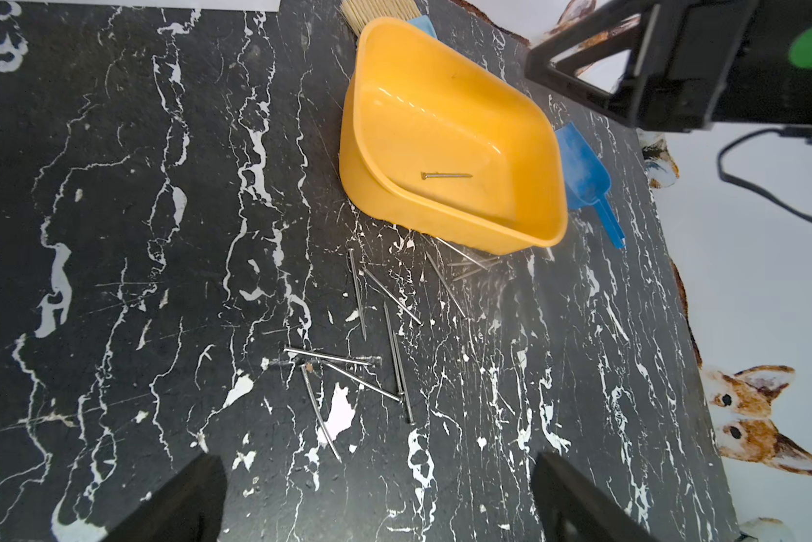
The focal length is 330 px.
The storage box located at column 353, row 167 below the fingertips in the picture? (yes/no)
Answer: No
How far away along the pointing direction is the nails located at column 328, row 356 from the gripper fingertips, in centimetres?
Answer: 13.8
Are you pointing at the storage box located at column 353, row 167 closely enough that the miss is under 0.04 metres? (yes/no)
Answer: No
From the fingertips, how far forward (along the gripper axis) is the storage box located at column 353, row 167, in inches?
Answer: 8.0
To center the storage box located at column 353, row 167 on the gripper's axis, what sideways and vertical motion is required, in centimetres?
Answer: left by 2.1, up by 5.0
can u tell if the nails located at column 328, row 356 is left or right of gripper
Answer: left
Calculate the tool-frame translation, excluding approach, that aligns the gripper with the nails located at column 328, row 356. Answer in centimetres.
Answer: left by 4.0, down by 7.1
